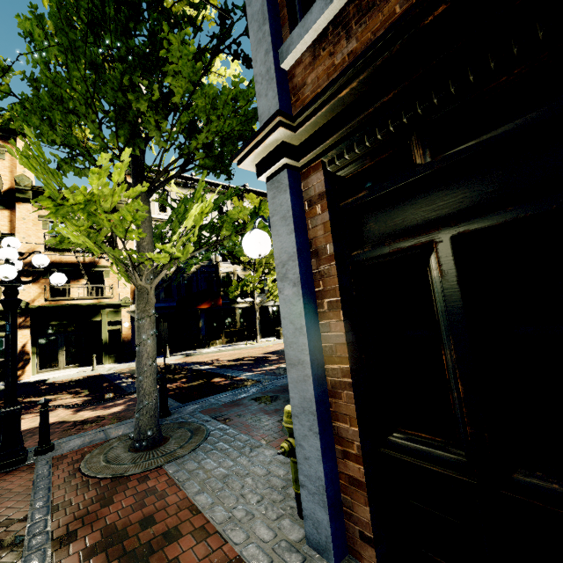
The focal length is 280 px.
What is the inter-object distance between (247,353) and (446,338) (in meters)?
16.0

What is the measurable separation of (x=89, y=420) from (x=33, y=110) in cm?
649

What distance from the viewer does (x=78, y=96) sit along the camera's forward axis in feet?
13.5

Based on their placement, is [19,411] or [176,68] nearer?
[176,68]

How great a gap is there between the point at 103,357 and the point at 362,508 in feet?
64.7

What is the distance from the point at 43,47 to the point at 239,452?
619 centimetres

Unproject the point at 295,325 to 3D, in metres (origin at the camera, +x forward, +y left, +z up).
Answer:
(2.33, -0.11, -0.37)

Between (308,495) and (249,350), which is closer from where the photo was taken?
(308,495)

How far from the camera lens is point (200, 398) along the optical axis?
762cm

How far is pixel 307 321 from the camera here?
2.26 metres

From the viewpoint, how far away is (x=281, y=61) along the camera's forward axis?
255 centimetres

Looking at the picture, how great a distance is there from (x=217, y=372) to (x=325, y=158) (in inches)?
419

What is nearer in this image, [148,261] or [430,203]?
[430,203]

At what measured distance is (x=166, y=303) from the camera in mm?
20875

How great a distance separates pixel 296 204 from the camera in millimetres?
2398

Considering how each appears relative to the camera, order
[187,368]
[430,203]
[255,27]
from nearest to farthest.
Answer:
[430,203] < [255,27] < [187,368]

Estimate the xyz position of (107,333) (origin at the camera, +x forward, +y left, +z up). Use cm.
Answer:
(1805, 1114, -336)

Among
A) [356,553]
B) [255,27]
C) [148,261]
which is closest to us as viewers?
[356,553]

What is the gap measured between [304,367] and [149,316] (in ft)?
11.5

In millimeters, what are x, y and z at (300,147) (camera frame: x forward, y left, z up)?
(2408, -162, 1148)

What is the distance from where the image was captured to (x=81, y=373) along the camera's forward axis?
49.3ft

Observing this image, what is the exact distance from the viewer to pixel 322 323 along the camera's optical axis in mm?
2311

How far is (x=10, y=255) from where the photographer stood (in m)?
4.48
